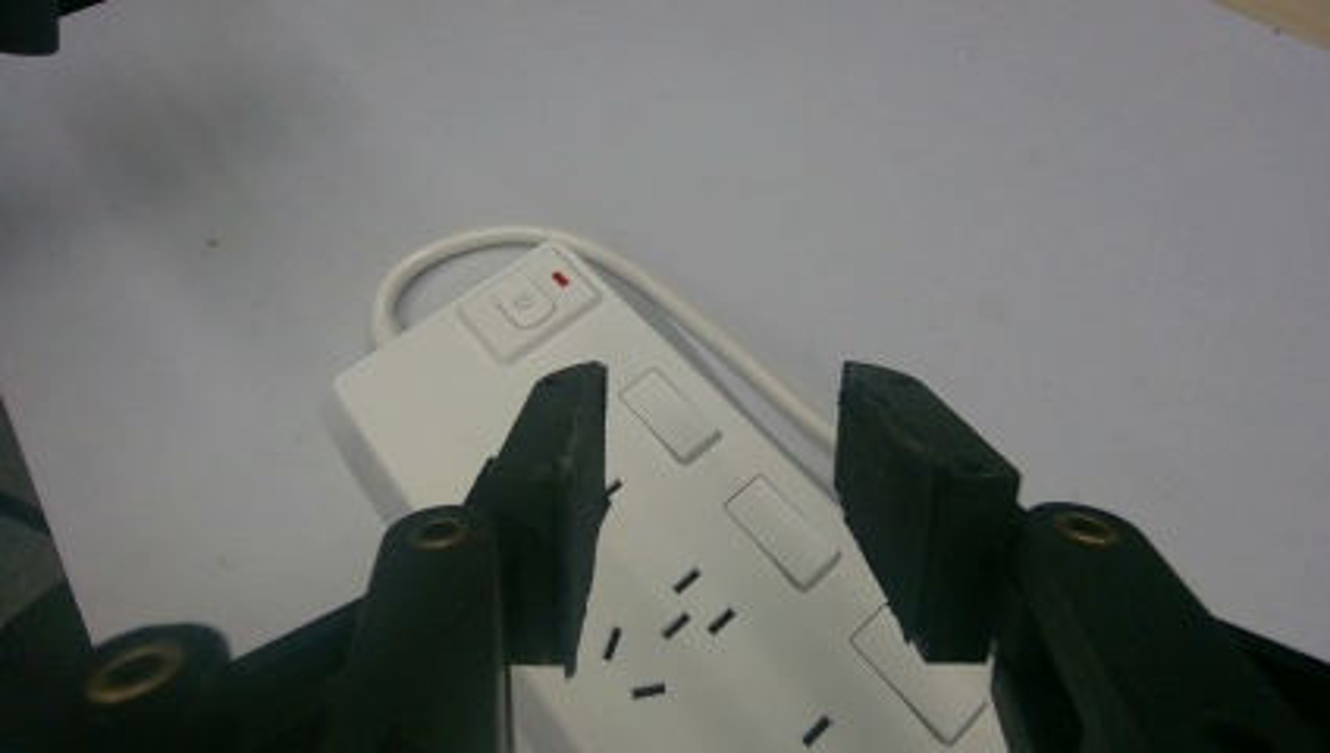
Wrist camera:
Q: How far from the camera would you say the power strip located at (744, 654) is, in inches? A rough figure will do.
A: 6
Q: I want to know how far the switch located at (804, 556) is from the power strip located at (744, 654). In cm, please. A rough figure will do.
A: 3
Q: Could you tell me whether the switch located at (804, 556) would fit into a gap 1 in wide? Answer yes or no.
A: yes
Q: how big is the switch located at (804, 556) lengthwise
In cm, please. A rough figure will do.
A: 3
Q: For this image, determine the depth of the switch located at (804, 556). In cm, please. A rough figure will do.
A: 17
